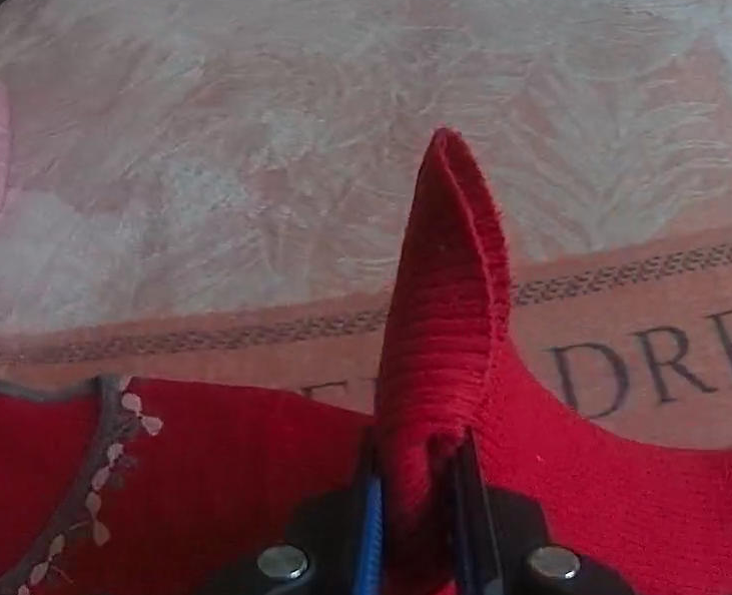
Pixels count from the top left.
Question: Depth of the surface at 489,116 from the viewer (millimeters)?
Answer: 400 mm

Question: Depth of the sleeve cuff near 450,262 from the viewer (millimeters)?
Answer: 128 mm

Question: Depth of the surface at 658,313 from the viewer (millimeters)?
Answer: 277 mm

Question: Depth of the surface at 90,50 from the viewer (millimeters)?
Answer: 665 mm

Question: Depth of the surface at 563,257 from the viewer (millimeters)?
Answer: 314 mm

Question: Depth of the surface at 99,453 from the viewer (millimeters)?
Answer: 304 mm

